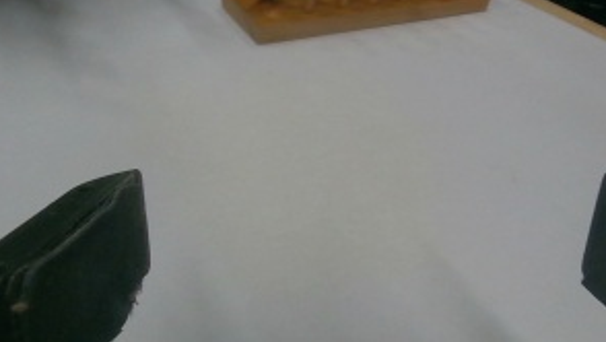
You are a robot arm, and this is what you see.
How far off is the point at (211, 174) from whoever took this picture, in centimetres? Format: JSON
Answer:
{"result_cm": 21.3}
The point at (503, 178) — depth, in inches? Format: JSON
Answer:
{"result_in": 9.2}
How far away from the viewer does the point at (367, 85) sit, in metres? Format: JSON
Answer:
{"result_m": 0.288}
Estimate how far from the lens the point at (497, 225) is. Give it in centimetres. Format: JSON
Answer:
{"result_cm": 20.7}
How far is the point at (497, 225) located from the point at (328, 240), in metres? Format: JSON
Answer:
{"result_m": 0.082}
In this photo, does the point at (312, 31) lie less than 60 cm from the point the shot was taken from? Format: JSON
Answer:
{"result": true}
